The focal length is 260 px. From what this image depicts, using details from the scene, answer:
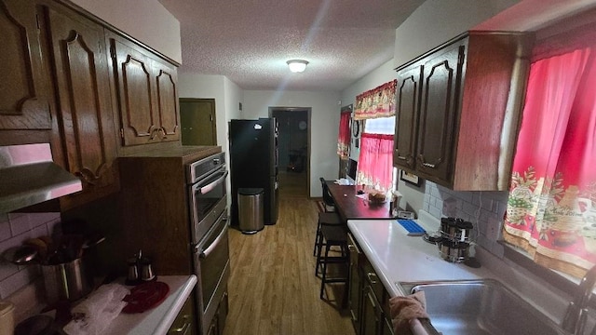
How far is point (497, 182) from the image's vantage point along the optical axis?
126 cm

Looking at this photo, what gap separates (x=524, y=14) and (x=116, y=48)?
1709 millimetres

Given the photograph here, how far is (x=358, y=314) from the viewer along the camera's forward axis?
73.2 inches

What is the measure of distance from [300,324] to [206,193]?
143 centimetres

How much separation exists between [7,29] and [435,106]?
1685 mm

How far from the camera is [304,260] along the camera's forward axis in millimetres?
3145

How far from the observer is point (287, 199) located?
18.5ft

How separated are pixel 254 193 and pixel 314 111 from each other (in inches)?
92.8

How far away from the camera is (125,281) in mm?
1302

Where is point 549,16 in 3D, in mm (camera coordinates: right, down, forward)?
(981, -590, 996)

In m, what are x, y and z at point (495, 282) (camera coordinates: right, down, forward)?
(1.00, 0.58, 1.29)

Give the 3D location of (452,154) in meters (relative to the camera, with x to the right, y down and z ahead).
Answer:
(0.75, -0.06, 1.25)

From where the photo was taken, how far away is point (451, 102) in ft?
4.09

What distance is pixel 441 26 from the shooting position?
4.33 feet

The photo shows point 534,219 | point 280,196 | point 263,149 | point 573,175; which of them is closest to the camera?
point 573,175

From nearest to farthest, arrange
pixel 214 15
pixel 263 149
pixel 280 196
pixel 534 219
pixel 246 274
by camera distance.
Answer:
pixel 534 219 → pixel 214 15 → pixel 246 274 → pixel 263 149 → pixel 280 196

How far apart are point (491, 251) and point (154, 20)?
2.31 meters

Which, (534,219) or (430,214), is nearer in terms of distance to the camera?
(534,219)

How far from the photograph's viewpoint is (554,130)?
104 centimetres

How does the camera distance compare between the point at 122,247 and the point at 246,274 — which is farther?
the point at 246,274

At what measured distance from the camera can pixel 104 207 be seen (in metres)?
1.29

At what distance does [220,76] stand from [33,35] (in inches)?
122

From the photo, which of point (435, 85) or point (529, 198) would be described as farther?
point (435, 85)
